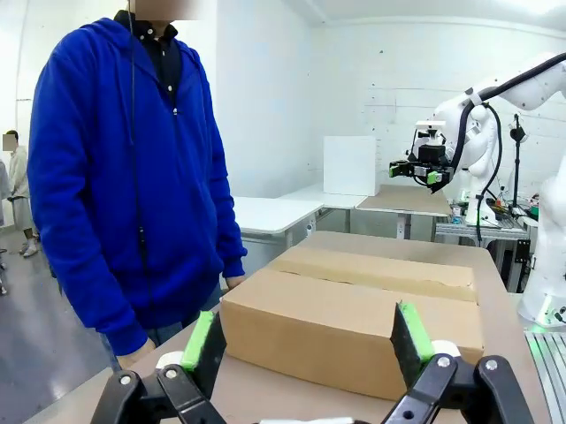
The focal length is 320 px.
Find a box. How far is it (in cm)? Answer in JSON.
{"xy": [352, 161], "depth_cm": 227.9}
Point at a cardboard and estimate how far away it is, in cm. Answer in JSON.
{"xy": [445, 282], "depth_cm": 45.6}
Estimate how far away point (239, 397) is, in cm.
36.8
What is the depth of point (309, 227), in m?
2.019
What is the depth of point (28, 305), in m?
1.894
